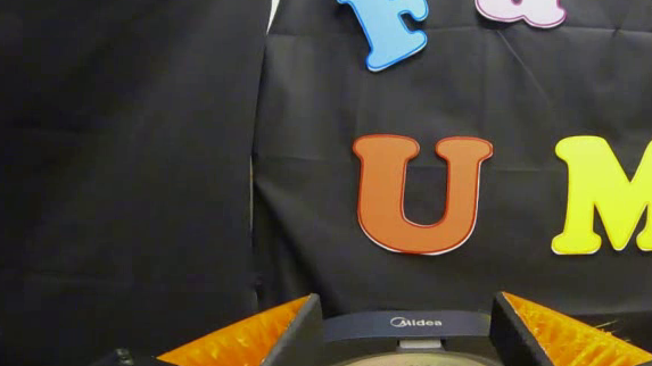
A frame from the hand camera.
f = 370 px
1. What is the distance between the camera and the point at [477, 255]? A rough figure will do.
around 73 centimetres
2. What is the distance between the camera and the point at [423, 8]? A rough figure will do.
around 79 centimetres
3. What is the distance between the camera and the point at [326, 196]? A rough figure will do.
around 87 centimetres
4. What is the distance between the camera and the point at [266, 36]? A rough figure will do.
around 95 centimetres
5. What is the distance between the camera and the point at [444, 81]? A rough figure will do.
around 78 centimetres
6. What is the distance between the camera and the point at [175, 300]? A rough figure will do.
around 77 centimetres
